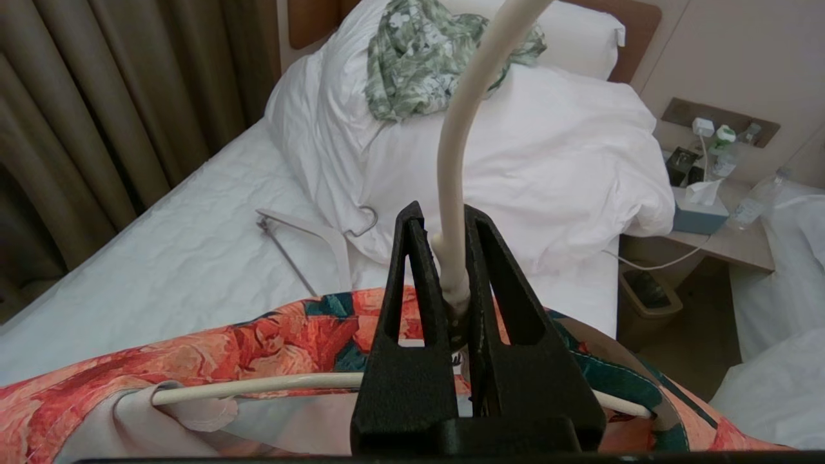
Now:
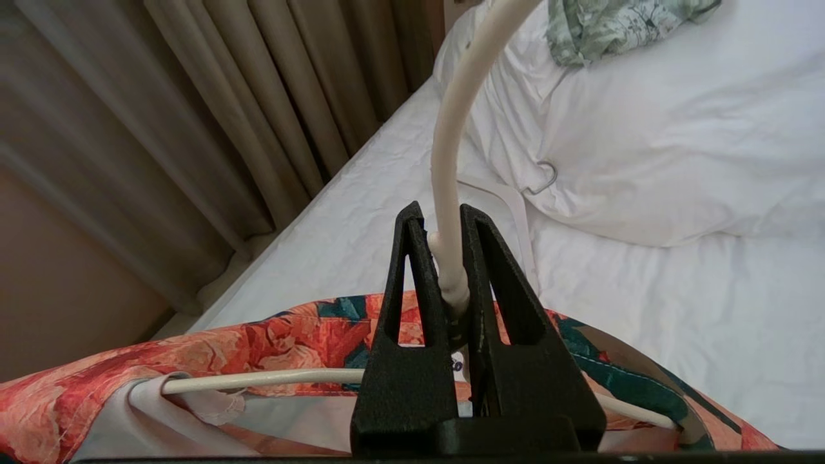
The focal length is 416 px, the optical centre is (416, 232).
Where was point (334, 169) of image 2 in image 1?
[149, 204]
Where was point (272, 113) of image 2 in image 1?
[70, 136]
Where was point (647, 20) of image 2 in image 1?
[446, 90]
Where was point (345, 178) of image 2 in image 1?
[156, 215]
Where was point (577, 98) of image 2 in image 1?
[392, 150]
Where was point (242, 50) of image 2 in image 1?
[27, 59]
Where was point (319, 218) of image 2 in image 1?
[118, 259]
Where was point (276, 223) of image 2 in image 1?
[68, 265]
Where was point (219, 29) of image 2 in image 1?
out of view
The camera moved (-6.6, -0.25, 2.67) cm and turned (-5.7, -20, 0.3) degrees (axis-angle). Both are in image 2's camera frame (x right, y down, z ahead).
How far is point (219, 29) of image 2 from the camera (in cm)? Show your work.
In image 1: out of view, so can't triangulate
Depth: about 136.3 cm
